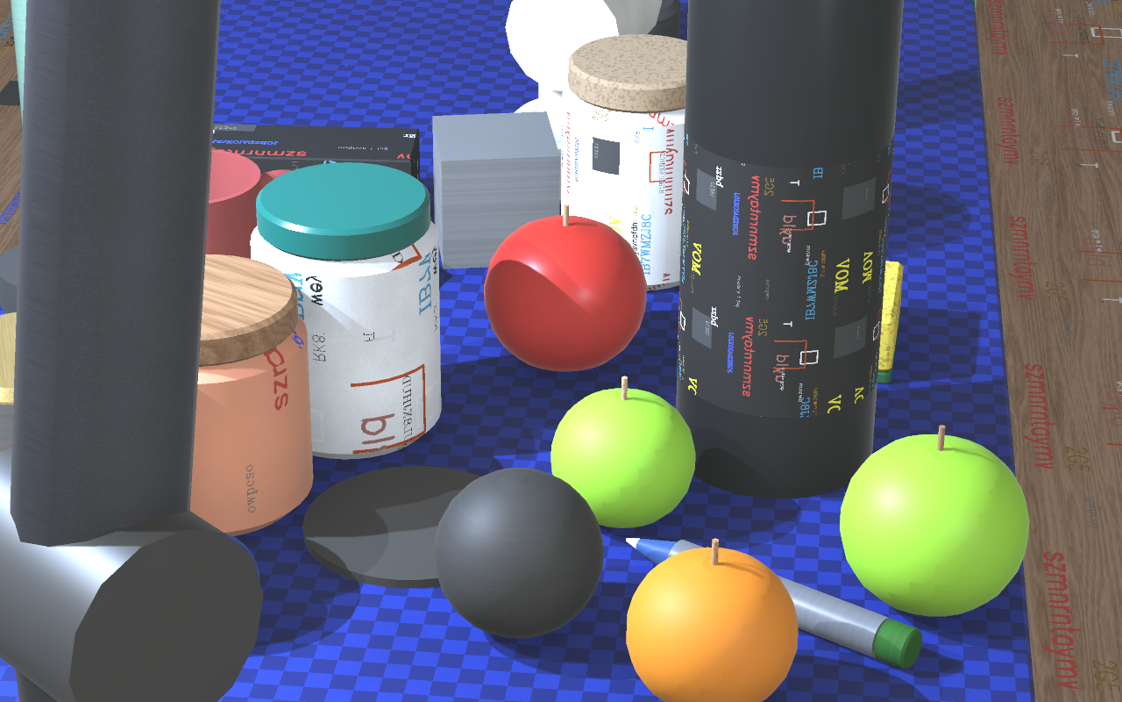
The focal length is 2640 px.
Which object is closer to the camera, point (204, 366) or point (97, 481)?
point (97, 481)

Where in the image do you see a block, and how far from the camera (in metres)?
(491,181), 1.325 metres

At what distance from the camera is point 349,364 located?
3.744 ft

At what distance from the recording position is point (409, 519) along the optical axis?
3.660ft

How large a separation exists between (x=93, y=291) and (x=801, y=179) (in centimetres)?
37.9

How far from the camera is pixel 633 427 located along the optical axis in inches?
42.87

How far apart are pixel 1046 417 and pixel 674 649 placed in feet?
5.38

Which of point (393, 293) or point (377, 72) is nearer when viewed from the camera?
point (393, 293)

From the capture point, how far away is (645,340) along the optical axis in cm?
127.4

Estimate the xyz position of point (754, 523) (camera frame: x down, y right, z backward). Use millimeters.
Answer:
(73, 82, -1123)

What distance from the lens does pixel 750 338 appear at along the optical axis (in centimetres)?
110.9

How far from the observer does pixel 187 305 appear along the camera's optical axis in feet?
2.62

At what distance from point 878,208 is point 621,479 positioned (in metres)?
0.16

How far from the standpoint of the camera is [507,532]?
3.298 feet

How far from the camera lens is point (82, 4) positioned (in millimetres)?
750

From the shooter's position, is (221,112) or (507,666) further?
(221,112)

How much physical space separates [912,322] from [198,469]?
1.271ft

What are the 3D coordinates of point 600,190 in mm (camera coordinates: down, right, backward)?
(-79, 20, -1297)
